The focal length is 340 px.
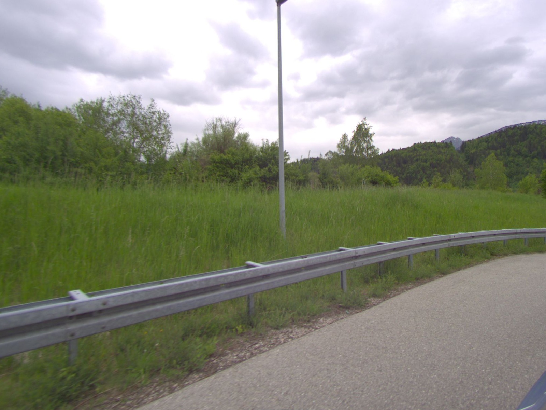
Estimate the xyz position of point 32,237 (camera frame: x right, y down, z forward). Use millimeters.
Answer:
(-3638, 478, 5297)

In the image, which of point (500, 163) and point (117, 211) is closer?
point (117, 211)

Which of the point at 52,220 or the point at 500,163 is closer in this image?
the point at 52,220

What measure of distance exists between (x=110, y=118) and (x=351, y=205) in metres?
11.3

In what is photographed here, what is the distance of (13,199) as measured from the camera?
6.24 m

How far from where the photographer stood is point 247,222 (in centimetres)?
746

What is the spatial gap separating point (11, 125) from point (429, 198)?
1809cm

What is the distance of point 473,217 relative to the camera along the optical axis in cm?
1466

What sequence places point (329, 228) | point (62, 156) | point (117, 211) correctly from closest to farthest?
point (117, 211) < point (329, 228) < point (62, 156)

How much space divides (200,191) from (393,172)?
2466 centimetres

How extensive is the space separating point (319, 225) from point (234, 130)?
10.5 meters

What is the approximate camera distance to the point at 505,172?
195 ft

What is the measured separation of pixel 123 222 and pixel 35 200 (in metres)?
1.70

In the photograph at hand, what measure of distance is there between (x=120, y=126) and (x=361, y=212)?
1094 centimetres

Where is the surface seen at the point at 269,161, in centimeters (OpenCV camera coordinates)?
(-18, -211, 1698)

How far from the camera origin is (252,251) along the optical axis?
22.9 ft

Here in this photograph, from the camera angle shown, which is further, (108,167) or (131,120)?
(131,120)

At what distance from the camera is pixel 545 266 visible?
7857 mm

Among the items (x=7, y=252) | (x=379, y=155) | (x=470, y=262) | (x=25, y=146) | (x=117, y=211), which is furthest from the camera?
(x=379, y=155)

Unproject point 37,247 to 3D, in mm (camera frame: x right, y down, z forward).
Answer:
(-3111, 539, 4620)

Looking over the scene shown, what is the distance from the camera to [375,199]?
12289 millimetres

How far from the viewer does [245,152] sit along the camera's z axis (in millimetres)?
16220

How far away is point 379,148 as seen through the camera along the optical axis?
159ft
